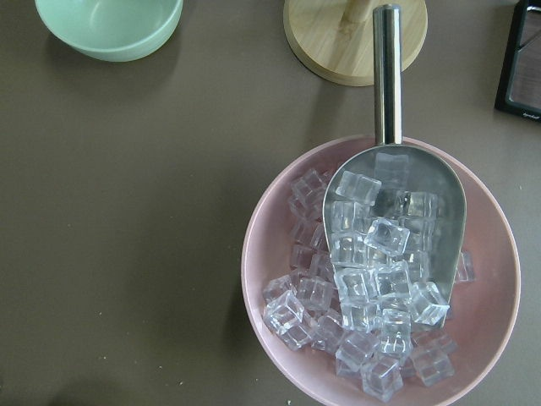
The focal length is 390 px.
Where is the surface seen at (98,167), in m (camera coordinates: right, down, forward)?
(-0.169, -0.033, 0.382)

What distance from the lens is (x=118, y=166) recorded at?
0.38 metres

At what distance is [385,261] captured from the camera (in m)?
0.28

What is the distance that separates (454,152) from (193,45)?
0.29 meters

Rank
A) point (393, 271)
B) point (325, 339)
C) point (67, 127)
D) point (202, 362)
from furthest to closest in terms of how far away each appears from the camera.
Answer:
1. point (67, 127)
2. point (202, 362)
3. point (325, 339)
4. point (393, 271)

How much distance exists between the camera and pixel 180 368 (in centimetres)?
35.3

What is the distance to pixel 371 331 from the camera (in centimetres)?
28.3

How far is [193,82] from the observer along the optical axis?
1.310ft

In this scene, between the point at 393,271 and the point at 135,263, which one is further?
the point at 135,263

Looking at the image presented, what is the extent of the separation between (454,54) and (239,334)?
14.12 inches

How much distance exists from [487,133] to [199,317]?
0.34m

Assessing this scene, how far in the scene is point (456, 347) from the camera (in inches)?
11.86

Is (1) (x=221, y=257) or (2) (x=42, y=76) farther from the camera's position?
(2) (x=42, y=76)

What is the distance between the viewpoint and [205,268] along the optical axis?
1.210 feet

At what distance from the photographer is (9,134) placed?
0.39m

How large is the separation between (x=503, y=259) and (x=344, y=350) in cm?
13.7

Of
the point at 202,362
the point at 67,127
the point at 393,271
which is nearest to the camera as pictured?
the point at 393,271

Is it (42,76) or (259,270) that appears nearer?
(259,270)

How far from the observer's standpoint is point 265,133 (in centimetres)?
39.2

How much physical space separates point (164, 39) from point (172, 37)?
41mm

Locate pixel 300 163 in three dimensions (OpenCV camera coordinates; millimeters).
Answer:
(21, -28, 290)

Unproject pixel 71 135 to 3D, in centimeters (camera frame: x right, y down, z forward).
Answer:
(-19.8, -6.5, 38.7)

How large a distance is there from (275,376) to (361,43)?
0.33m
